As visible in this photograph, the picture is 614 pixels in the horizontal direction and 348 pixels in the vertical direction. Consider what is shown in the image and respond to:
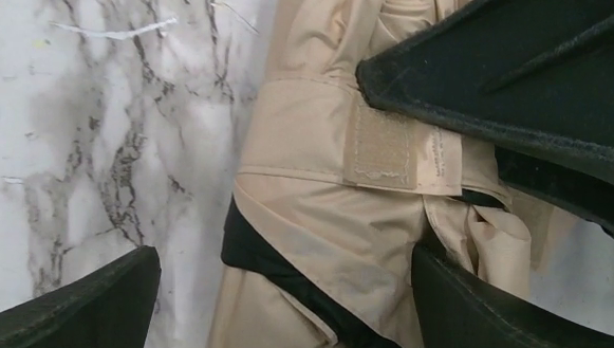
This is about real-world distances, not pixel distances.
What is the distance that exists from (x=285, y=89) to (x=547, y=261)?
137 millimetres

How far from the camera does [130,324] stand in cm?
12.1

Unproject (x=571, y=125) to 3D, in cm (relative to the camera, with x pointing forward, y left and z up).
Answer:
(10.9, -6.3, 1.1)

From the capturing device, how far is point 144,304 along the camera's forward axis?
13.3 centimetres

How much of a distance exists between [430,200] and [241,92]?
0.084m

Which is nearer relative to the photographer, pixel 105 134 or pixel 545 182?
pixel 545 182

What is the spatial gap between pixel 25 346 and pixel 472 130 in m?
0.107

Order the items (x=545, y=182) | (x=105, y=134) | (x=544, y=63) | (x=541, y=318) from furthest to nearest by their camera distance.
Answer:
(x=105, y=134) → (x=545, y=182) → (x=544, y=63) → (x=541, y=318)

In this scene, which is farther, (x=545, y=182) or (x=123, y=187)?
(x=123, y=187)

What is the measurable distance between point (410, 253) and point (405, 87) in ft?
0.153

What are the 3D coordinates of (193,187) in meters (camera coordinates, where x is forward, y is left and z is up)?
(0.170, 0.042, -0.005)

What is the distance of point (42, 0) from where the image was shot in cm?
16.1

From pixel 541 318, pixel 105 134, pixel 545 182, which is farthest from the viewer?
pixel 105 134

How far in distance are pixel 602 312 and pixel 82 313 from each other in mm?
206

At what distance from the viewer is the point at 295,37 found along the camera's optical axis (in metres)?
0.131

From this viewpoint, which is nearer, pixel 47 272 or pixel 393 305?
pixel 393 305

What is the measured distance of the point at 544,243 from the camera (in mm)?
187

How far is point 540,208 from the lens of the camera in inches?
7.29

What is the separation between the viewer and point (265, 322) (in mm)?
122

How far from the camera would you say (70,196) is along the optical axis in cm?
16.4

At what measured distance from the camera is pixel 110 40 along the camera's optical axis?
0.540 ft

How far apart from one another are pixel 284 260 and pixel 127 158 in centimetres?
7.9

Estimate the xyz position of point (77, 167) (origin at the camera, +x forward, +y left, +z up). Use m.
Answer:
(0.164, 0.082, 0.002)
